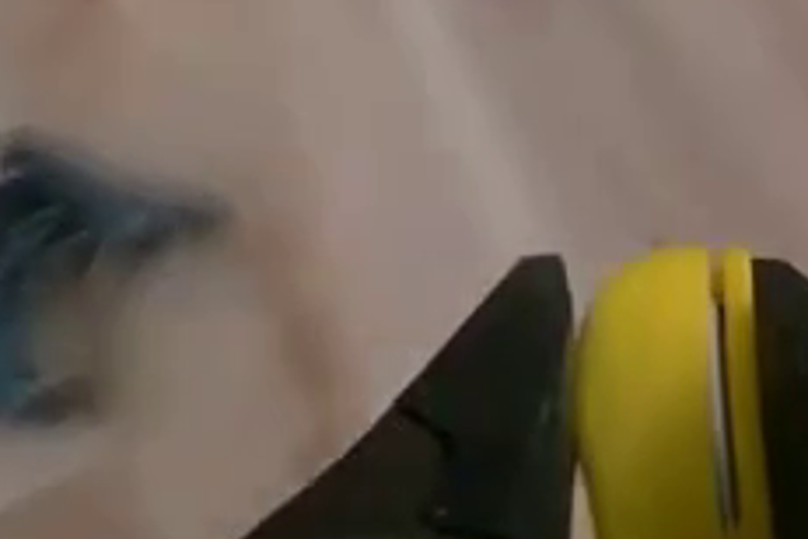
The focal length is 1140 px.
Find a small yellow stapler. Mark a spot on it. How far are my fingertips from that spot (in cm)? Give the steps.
Where the fingertips would meet: pixel (674, 302), depth ≈ 10.9 cm
Small yellow stapler: pixel (652, 435), depth ≈ 8.7 cm
Ahead = object depth - fingertip depth = 8.7 - 10.9 = -2.2 cm
Right of the fingertips ≈ -0.4 cm
Down from the fingertips ≈ 0.7 cm
Distance = √(ahead² + right² + down²) = √((-2.2)² + (-0.4)² + 0.7²) = 2.3 cm
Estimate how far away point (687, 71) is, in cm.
17.5
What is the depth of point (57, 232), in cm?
20.3
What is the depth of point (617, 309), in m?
0.094
